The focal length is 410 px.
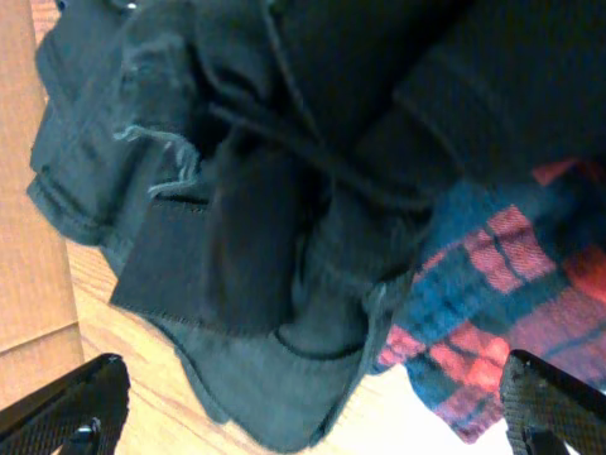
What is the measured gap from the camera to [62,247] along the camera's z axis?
1.432 feet

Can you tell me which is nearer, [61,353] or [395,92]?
[395,92]

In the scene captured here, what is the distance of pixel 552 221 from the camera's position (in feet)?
0.382

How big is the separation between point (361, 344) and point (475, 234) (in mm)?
56

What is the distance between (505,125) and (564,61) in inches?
0.63

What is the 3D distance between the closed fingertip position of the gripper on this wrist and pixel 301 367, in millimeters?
17

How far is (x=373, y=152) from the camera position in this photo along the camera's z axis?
90 millimetres

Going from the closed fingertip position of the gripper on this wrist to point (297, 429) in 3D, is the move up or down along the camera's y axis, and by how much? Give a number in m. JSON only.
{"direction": "down", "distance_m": 0.026}

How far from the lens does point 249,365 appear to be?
12.3 centimetres

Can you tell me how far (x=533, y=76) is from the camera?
82 millimetres

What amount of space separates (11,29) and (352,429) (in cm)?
42.9

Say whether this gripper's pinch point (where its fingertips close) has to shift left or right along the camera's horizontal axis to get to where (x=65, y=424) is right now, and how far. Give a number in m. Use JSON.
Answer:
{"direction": "left", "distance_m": 0.045}

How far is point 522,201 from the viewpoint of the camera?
0.120 metres

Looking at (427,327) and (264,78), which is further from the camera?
(427,327)

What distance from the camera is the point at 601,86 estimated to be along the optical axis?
0.272ft

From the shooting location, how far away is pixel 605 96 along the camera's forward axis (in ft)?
0.276

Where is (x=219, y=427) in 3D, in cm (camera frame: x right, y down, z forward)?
(-6.6, 15.7, 31.9)

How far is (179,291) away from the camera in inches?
5.04

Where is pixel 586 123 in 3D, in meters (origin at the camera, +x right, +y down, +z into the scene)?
(0.061, -0.023, 0.087)

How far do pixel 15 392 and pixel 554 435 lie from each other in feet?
1.696

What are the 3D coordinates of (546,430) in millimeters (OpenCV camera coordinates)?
(44, 36, 72)

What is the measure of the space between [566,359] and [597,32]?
97mm

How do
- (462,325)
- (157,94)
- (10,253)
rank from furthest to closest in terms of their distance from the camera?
(10,253)
(462,325)
(157,94)

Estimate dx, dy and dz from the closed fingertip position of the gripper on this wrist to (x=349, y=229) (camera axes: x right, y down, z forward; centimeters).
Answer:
(1.1, -3.4, 0.1)

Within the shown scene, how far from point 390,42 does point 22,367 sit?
502 millimetres

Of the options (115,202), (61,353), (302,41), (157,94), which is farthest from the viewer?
(61,353)

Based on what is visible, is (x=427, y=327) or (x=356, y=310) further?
(x=427, y=327)
